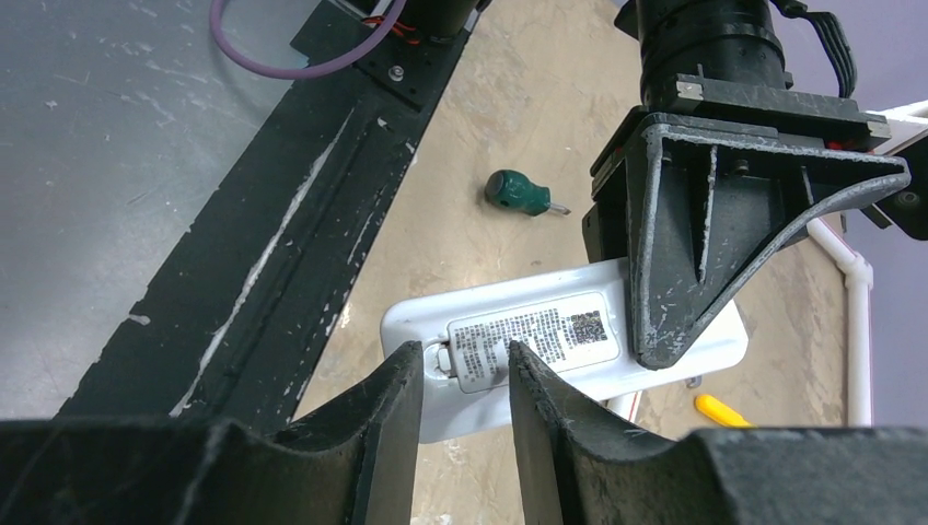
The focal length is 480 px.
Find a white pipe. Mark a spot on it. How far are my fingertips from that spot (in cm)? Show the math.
Where the fingertips would meet: pixel (466, 353), depth ≈ 14.8 cm
White pipe: pixel (851, 263), depth ≈ 72.0 cm
Ahead = object depth - fingertip depth = 72.0 - 14.8 = 57.2 cm
Right of the fingertips ≈ 58.4 cm
Down from the fingertips ≈ -3.5 cm
Distance = √(ahead² + right² + down²) = √(57.2² + 58.4² + (-3.5)²) = 81.8 cm
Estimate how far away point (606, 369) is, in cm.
16.0
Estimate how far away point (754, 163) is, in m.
0.169
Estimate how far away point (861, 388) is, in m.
0.624
